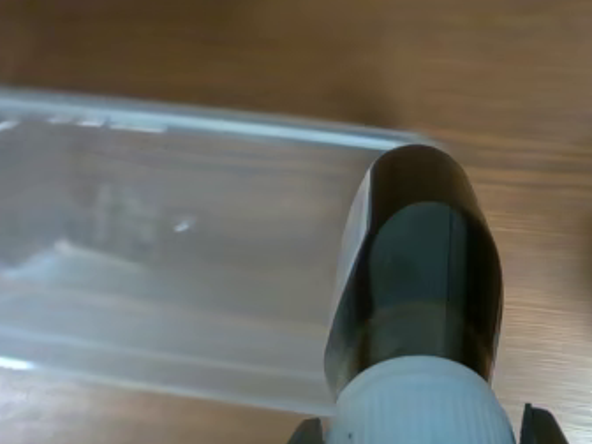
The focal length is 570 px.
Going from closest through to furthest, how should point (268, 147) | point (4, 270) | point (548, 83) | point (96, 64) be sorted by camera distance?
1. point (548, 83)
2. point (268, 147)
3. point (96, 64)
4. point (4, 270)

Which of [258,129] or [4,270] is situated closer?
[258,129]

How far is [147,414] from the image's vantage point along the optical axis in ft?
1.324

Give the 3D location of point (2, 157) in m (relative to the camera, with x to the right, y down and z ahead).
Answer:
(-0.188, -0.041, 0.406)

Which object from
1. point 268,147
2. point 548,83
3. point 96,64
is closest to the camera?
point 548,83

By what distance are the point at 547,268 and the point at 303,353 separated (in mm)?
161

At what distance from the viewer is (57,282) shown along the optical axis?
0.407 m

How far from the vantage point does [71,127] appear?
391 mm

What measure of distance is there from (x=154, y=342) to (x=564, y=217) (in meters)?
0.274

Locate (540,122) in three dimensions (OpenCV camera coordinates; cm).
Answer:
(14.1, -5.8, 31.6)

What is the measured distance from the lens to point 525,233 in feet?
1.062

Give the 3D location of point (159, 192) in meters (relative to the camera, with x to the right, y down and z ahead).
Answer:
(-0.084, -0.018, 0.381)

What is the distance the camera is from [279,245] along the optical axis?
365mm

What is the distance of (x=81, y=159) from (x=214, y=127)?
9.1 centimetres

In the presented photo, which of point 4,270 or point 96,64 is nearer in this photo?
point 96,64

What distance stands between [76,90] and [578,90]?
308mm

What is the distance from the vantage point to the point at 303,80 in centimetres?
34.9

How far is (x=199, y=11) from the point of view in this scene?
362 millimetres

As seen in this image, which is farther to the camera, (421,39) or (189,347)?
(189,347)

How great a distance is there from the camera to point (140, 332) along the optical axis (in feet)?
1.301

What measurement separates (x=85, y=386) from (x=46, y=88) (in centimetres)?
19.8

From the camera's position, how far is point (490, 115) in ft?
1.058

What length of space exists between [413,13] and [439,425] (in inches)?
11.77
